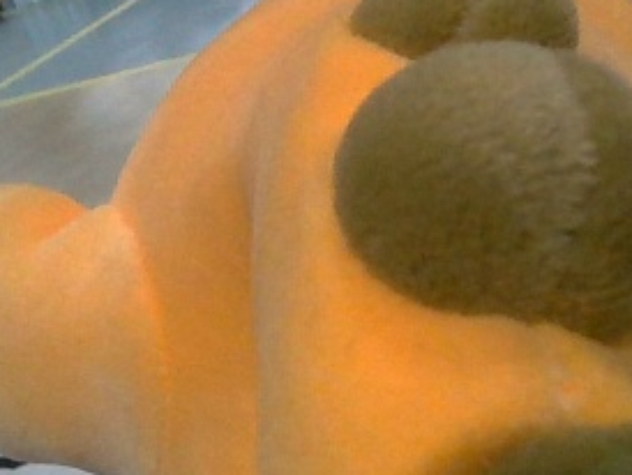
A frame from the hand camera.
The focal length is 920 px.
The real-world distance between the surface at (335,243) and the surface at (559,174) is approximately 2 centimetres.
Relative to the camera, the plush near (480,215) sits at a depth of 7 centimetres.
The camera sees the surface at (515,367) at a depth of 7 centimetres.
Straight-line distance, the surface at (600,393) to the surface at (370,118): 3 centimetres.
The photo places the surface at (335,243) at a depth of 8 centimetres.
Straight-line distance, the surface at (515,367) to the plush near (480,215): 1 centimetre.
In the real scene, the surface at (520,155) and the surface at (533,425) are separated by 2 centimetres, point to point.
